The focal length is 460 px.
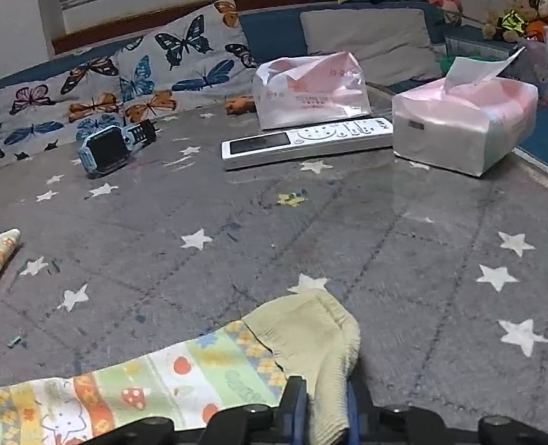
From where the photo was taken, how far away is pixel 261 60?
1.977 metres

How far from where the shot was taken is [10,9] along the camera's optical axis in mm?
1726

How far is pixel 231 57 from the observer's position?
186.2cm

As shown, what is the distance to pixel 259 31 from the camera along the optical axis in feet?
6.378

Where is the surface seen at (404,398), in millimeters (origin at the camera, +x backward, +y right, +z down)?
(-169, 52, 71)

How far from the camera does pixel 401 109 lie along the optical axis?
14.03 inches

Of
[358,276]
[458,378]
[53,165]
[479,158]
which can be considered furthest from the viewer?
[53,165]

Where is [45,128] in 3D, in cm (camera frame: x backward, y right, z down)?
(-169.6, -94.5, -40.4)

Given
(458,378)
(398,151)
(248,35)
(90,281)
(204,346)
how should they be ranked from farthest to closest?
(248,35)
(398,151)
(90,281)
(204,346)
(458,378)

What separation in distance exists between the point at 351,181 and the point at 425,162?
0.224ft

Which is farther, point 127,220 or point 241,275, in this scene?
point 127,220

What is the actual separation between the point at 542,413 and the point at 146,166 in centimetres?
39.7

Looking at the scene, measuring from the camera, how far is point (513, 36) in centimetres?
164.1

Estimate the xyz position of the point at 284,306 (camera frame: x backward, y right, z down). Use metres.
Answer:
(-0.211, 0.005, 0.039)

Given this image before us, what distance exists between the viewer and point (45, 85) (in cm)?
173.7

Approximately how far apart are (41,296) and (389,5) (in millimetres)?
2192

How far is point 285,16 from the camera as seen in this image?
6.439 feet

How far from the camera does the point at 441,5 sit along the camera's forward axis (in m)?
2.104

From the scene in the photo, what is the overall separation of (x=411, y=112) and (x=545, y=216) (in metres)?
0.137

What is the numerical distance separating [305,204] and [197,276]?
0.327ft

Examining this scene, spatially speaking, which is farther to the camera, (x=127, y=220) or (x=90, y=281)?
(x=127, y=220)

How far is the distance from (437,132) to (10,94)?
1.966m

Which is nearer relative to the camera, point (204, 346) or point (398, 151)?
point (204, 346)
